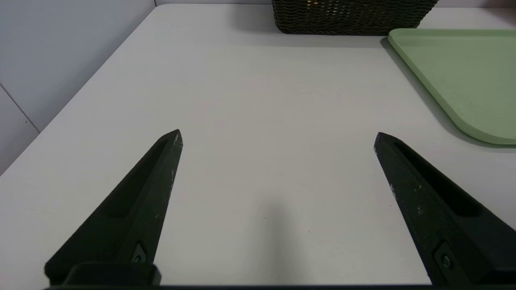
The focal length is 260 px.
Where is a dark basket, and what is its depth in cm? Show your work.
Location: (350, 18)
Opposite edges: (274, 18), (423, 18)
Size in pixels = 423 - 274 = 149 px
Physical size ≈ 23.8 cm
Depth = focal length × physical size / size in pixels = 260 × 23.8 / 149 = 41.5 cm
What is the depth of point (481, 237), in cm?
6.7
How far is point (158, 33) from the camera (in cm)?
44.1
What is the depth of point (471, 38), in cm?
42.5
